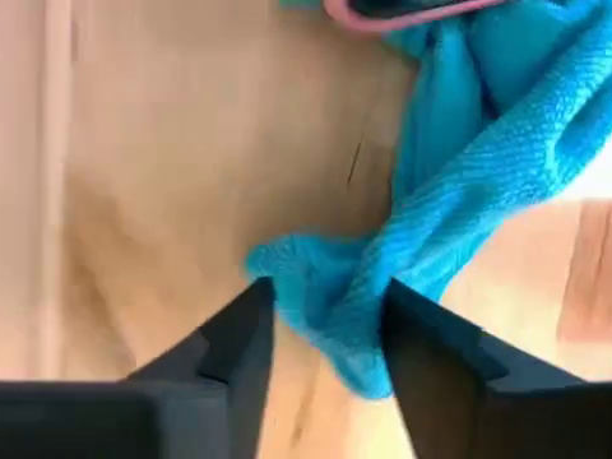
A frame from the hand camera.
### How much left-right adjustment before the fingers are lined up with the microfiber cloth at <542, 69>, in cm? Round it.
6 right

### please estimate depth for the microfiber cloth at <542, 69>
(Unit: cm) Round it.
11

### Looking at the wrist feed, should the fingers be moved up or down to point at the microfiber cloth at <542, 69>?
up

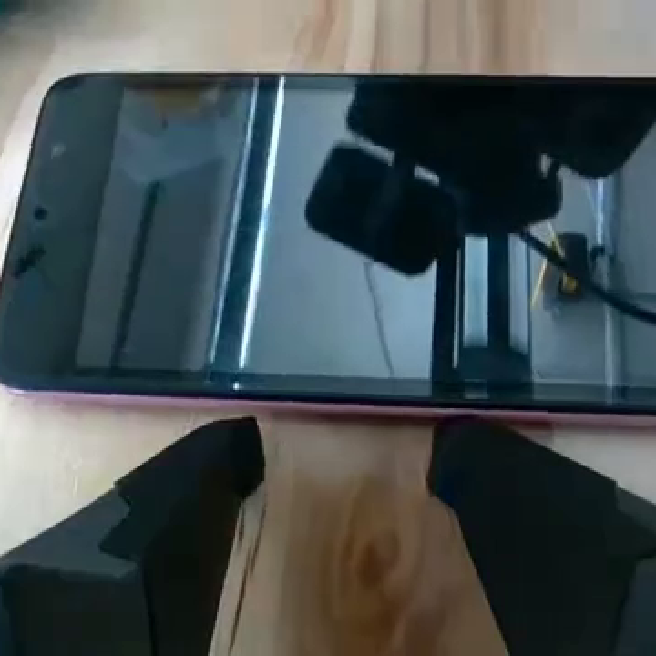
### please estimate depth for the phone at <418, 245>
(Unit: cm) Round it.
11

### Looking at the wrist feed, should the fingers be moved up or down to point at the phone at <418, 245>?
up

